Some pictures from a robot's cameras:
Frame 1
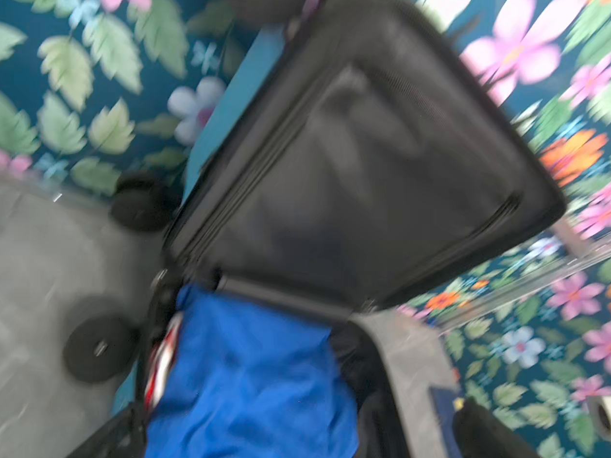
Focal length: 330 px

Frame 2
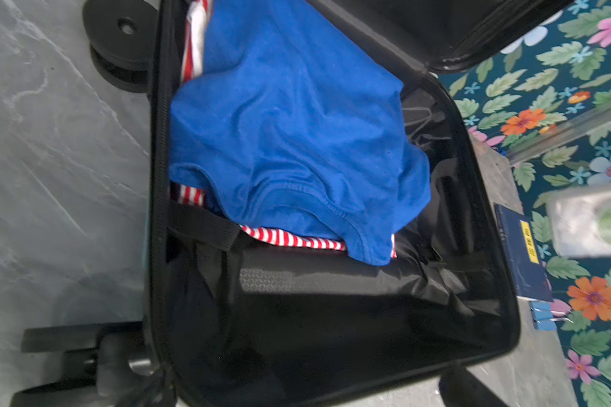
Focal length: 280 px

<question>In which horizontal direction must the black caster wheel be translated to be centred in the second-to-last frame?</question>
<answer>Right</answer>
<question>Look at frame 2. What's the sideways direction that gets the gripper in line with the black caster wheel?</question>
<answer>Left</answer>
